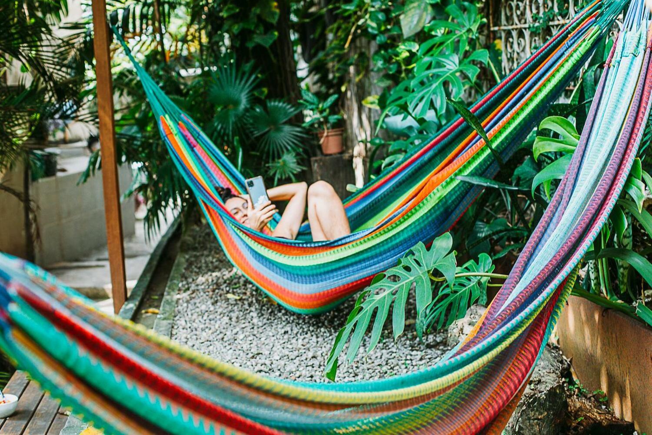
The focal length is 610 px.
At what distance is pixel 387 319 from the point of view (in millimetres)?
2551

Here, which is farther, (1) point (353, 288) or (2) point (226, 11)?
(2) point (226, 11)

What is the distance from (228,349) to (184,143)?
965 mm

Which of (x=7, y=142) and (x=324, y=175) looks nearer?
(x=7, y=142)

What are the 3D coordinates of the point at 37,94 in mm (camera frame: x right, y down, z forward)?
(-1520, -648, 3227)

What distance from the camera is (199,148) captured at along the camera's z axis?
274 cm

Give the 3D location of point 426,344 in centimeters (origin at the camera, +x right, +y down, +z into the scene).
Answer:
(37, 47, 226)

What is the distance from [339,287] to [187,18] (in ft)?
15.4

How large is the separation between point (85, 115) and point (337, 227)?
5.63 feet

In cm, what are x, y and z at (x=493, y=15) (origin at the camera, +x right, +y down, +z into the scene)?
(84, -101, 305)

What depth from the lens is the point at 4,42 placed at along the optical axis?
292 cm

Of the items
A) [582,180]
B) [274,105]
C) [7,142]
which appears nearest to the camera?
[582,180]

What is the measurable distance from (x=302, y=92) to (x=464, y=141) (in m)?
2.16

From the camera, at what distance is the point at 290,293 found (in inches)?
89.1

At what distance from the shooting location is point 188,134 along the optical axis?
277 cm

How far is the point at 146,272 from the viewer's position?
141 inches

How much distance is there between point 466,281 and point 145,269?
7.82 feet

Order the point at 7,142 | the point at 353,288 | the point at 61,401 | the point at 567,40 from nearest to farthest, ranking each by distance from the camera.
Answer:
the point at 61,401 → the point at 567,40 → the point at 353,288 → the point at 7,142

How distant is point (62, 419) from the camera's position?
184 centimetres

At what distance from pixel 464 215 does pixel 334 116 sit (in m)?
1.78

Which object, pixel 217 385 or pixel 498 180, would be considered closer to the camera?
pixel 217 385

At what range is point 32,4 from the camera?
10.6 ft

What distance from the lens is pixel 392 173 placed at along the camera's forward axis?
2318 mm
